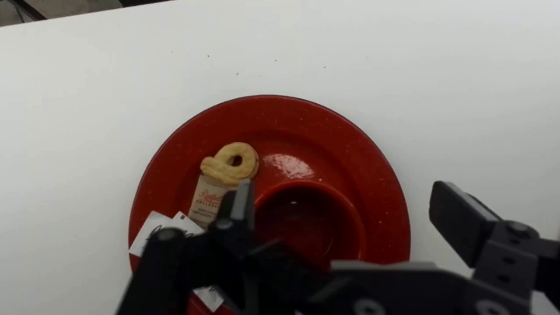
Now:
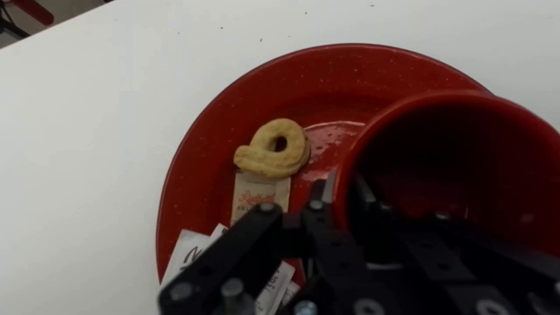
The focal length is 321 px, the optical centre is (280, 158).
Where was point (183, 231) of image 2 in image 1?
[152, 212]
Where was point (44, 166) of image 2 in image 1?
[38, 137]
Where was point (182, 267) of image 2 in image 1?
[147, 238]
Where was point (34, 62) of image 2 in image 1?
[39, 44]
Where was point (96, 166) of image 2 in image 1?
[85, 146]
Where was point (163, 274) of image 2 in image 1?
[133, 241]
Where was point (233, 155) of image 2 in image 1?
[200, 163]
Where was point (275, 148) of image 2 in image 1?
[233, 163]
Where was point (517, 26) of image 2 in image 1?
[417, 109]
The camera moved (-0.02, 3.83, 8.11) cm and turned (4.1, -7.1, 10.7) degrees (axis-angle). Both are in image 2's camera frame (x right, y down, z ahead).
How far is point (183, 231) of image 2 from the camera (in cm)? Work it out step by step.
Same point in image 1: (152, 212)
Lens distortion: small
Without the rotation = (152, 212) rotated by (-4.1, 7.1, -10.7) degrees = (208, 252)
Shift in x = 208 - 183 = 25 px
Pixels from centre = 208 - 280 = -72 px
Depth = (focal length × move right - pixels from centre × move ahead) / shift = (321 × (-0.02) - (-72) × 8.11) / 25 = (-6.42 - (-583.92)) / 25 = 577.5 / 25 = 23.1 cm
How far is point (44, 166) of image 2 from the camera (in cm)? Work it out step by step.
Same point in image 1: (38, 137)
Lens distortion: small
Without the rotation = (38, 137) rotated by (-4.1, 7.1, -10.7) degrees = (97, 199)
Shift in x = 97 - 44 = 53 px
Pixels from centre = 97 - 280 = -183 px
Depth = (focal length × move right - pixels from centre × move ahead) / shift = (321 × (-0.02) - (-183) × 8.11) / 53 = (-6.42 - (-1484.13)) / 53 = 1477.71 / 53 = 27.9 cm
